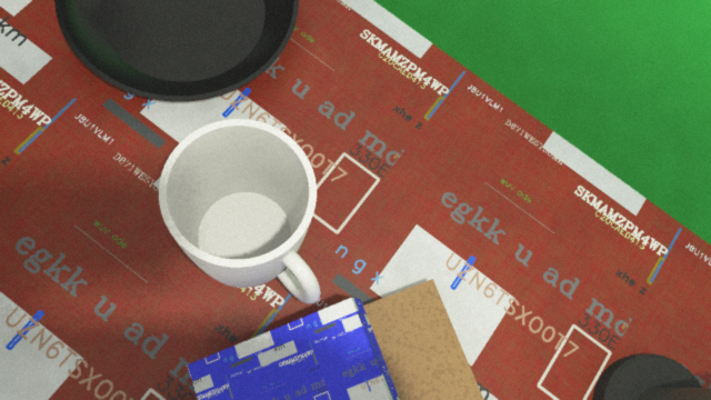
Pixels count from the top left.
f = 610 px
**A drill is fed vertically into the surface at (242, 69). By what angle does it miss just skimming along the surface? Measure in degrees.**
55

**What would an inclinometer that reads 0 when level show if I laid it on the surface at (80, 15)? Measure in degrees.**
38

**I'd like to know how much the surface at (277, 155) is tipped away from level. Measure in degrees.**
88

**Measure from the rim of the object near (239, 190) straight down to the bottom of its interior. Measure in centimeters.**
11.7

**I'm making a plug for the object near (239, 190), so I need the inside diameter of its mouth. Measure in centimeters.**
8.4

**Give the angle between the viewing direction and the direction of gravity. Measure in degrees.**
19

